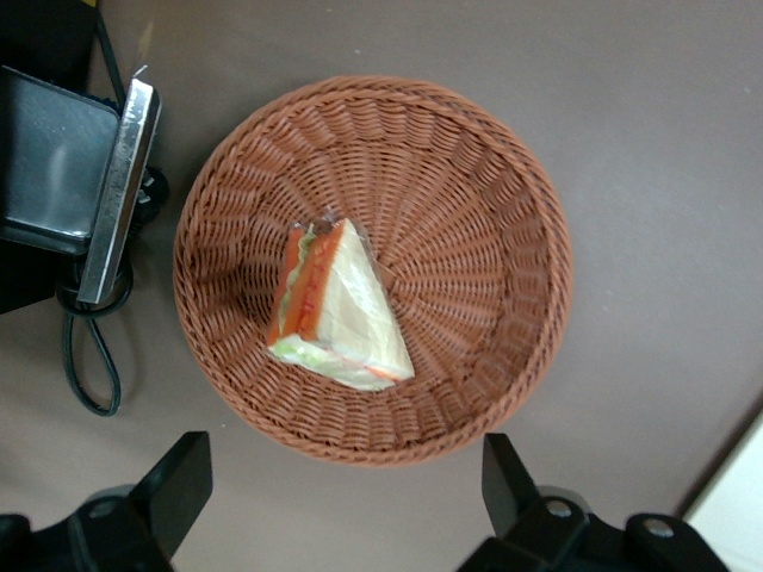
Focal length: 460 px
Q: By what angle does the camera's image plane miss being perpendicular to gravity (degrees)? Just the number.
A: 13
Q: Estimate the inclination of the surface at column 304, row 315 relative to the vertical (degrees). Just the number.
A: 23
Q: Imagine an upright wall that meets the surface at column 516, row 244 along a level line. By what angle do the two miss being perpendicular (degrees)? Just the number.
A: 61
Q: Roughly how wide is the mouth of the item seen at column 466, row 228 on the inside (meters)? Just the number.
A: 0.272
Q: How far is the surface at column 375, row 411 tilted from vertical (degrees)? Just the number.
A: 32
